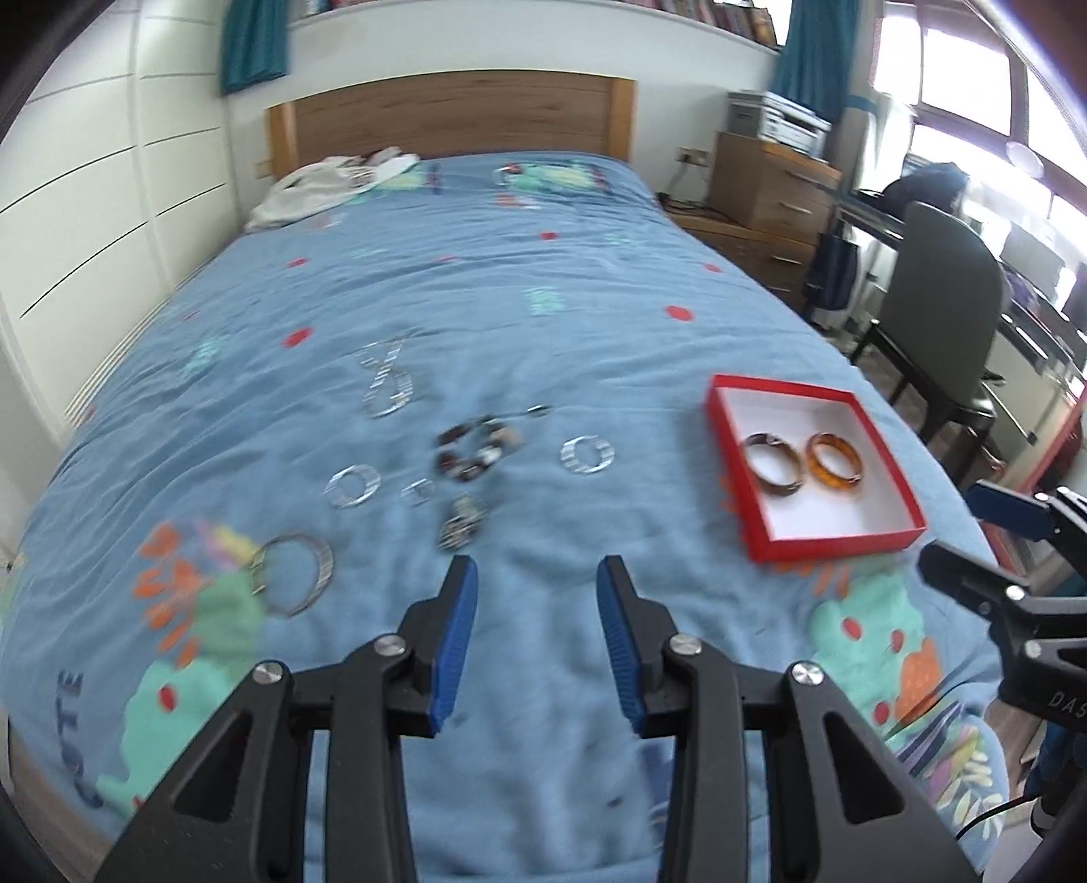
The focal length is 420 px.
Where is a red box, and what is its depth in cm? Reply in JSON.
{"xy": [816, 522], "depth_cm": 32.2}
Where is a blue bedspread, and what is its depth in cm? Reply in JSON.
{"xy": [537, 277], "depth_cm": 63.1}
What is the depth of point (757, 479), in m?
0.35
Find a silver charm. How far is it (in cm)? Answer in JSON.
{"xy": [605, 455], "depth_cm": 36.0}
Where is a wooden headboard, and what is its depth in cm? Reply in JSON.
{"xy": [458, 111], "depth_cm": 123.3}
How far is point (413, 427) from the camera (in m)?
0.37
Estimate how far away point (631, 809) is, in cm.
18.1
